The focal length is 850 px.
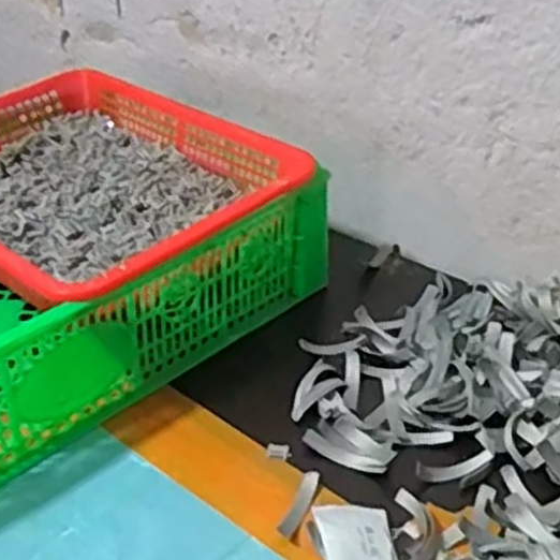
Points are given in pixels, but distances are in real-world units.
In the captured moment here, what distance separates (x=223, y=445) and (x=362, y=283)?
222 millimetres

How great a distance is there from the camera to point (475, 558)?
0.447 meters

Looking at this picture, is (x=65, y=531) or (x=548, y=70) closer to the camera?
(x=65, y=531)

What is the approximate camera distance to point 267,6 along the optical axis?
0.716 metres

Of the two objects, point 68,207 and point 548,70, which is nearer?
point 548,70

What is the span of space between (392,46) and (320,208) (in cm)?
13.7

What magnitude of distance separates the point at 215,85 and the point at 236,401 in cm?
35.1

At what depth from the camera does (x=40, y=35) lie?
3.081ft

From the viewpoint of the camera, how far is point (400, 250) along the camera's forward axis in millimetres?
731

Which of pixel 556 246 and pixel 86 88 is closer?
pixel 556 246

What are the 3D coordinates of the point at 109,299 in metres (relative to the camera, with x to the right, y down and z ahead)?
(-0.103, 0.012, 0.511)

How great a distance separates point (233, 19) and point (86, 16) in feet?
0.700

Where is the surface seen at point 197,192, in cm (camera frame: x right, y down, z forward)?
(-6.4, -6.8, 66.6)

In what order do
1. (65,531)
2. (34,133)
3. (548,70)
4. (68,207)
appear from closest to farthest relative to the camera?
1. (65,531)
2. (548,70)
3. (68,207)
4. (34,133)

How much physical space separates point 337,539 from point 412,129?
353 mm

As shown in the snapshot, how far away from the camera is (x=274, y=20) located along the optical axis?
0.718 m

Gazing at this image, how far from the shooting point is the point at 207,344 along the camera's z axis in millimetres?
615

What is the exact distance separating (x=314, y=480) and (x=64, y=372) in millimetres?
165

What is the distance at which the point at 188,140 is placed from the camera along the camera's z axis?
0.688m

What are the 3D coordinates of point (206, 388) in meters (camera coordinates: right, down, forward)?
(-0.050, 0.074, 0.575)

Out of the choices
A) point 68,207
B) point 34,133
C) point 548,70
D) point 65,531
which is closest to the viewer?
point 65,531

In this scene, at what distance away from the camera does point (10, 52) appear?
1.011 meters

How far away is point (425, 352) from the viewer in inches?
23.13
